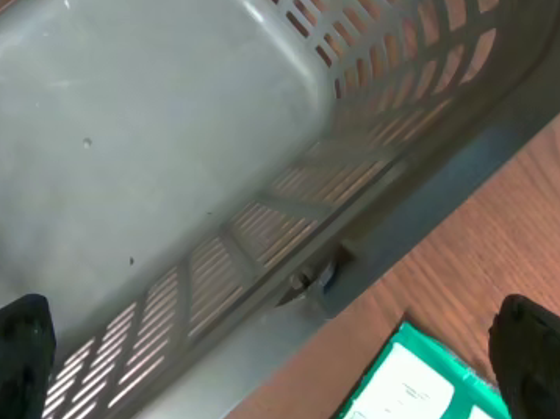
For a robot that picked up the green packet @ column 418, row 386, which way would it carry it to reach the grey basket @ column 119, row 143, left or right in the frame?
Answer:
left
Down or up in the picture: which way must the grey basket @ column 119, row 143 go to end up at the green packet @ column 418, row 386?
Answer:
down
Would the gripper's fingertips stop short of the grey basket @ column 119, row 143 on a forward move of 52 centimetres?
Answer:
no
